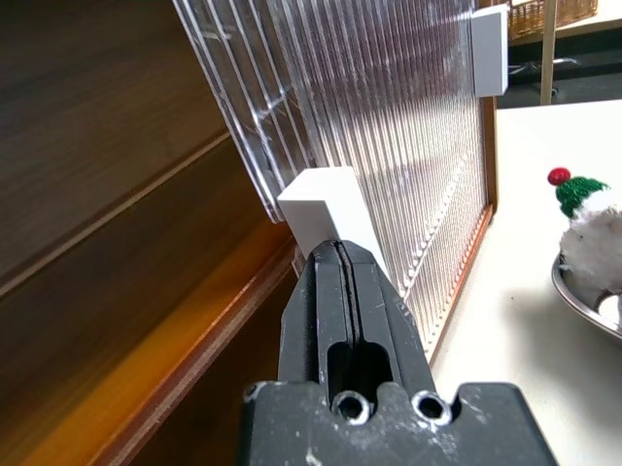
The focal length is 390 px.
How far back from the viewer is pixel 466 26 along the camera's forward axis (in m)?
0.255

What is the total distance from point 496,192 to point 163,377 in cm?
31.4

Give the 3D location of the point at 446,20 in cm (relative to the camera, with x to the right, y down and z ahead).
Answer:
(7.9, -12.4, 22.0)

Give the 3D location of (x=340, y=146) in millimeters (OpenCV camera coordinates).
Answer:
(10, -30, 132)

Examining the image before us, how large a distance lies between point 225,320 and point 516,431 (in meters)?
0.151

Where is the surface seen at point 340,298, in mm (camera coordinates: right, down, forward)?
(6, 13, 77)

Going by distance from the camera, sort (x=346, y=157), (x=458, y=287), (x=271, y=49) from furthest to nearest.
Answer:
1. (x=458, y=287)
2. (x=346, y=157)
3. (x=271, y=49)

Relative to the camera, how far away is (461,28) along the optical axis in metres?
0.242

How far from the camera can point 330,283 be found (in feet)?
0.269

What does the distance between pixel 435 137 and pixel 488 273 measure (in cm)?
15.1

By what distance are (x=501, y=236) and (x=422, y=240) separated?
18.0 cm

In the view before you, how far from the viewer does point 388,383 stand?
62 mm

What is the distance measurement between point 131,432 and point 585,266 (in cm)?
25.5

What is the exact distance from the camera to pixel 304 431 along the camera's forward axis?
0.055m

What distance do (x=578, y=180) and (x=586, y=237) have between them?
1.46 inches

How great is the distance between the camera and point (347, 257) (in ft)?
0.311

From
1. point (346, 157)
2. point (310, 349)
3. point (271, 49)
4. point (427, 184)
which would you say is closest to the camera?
point (310, 349)

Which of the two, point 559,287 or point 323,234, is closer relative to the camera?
point 323,234

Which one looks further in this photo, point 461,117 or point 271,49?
point 461,117

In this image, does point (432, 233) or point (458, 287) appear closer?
point (432, 233)

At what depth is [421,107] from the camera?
19.0cm

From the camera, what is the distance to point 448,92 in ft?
0.724

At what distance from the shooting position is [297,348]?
0.226ft
